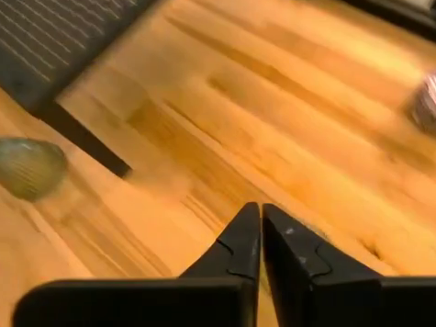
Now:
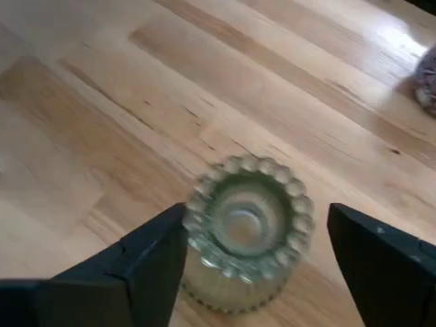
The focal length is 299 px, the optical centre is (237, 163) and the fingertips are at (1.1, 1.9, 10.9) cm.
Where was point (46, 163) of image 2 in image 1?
[161, 167]
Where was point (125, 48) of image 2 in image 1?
[202, 89]
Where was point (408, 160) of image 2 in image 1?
[403, 166]
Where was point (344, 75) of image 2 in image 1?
[357, 102]
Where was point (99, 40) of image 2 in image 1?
[186, 85]
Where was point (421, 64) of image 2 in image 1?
[414, 95]
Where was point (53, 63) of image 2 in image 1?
[160, 102]
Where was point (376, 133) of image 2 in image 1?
[379, 146]
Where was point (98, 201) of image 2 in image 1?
[190, 190]
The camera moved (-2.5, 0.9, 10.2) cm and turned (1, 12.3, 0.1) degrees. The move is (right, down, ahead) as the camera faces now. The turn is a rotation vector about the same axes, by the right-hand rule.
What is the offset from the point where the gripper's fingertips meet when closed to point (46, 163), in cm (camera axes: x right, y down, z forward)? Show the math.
Match in image 1: (161, 167)
Lens distortion: small
Without the rotation = (161, 167) rotated by (-1, -12.3, -0.1) degrees = (87, 173)
Disparity in x = 87 - 46 = 41 px
Pixels from centre = 87 - 237 = -150 px
Depth = (focal length * move right - pixels from centre * move ahead) / disparity = (299 * (-2.5) - (-150) * 10.2) / 41 = (-747.5 - (-1530)) / 41 = 782.5 / 41 = 19.1 cm
Right of the camera = (x - centre x) * depth / focal length = (46 - 237) * 19.1 / 299 = -12.2 cm
Down from the camera = (y - centre y) * depth / focal length = (163 - 163) * 19.1 / 299 = 0.0 cm
Offset = (right, down, depth) - fingertips = (-12.2, 0.0, 19.1) - (1.1, 1.9, 10.9) = (-13.3, -1.9, 8.2) cm
Between the fingers? no
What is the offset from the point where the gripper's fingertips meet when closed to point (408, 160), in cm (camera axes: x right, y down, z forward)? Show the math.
Match in image 1: (403, 166)
Lens distortion: small
Without the rotation = (403, 166) rotated by (-1, -12.3, -0.1) degrees = (327, 171)
Disparity in x = 327 - 408 = -81 px
Pixels from centre = 327 - 237 = 90 px
Depth = (focal length * move right - pixels from centre * move ahead) / disparity = (299 * (-2.5) - 90 * 10.2) / (-81) = (-747.5 - 918) / (-81) = -1665.5 / (-81) = 20.6 cm
Right of the camera: about 12.0 cm
Down from the camera: about -0.3 cm
Offset = (right, down, depth) - fingertips = (12.0, -0.3, 20.6) - (1.1, 1.9, 10.9) = (10.9, -2.2, 9.7) cm
Between the fingers? no
